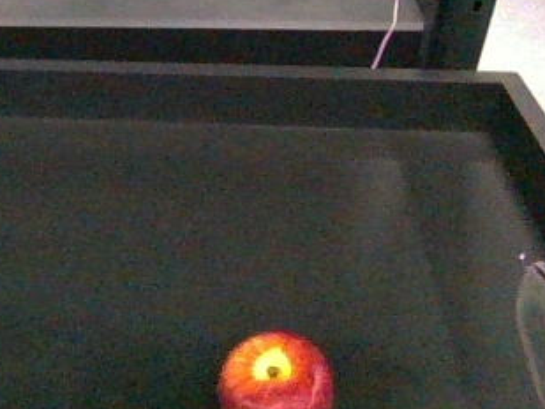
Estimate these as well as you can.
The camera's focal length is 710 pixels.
<question>What distance separates the apple @ <276, 392> from the camera?</question>
<answer>0.504 m.</answer>
<question>Which sits in front relative to the camera, the surface at <360, 59> or the surface at <295, 344>?</question>
<answer>The surface at <295, 344>.</answer>
<question>The surface at <228, 258> is less than 0.5 m from camera, true?</question>
<answer>Nope.</answer>
<question>What's the z-distance of the surface at <321, 328> from the camera?</question>
<answer>0.594 m.</answer>
<question>Along the viewing direction, how far away is the surface at <300, 208>?</question>
<answer>0.722 m.</answer>
<question>Estimate how far from the lens the surface at <429, 252> is.</question>
<answer>0.690 m.</answer>
<question>What depth does the camera see the surface at <272, 203> at?</question>
<answer>0.725 m.</answer>
